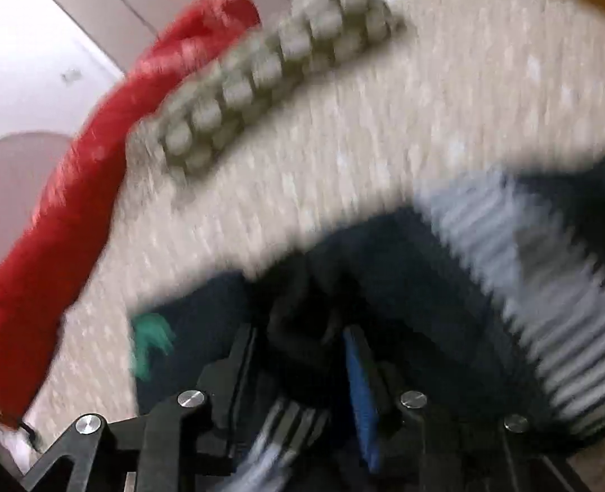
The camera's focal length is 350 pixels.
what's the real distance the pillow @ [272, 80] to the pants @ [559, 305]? 41.8cm.
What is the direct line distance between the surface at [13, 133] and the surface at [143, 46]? 111.4cm.
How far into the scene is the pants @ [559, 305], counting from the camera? 8.7cm.
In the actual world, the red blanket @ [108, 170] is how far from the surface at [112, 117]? 15.5cm.
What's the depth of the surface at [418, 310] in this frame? 12.1cm.
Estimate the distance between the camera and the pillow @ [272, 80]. 41.3cm.
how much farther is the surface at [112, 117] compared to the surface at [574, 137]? 52.3cm.
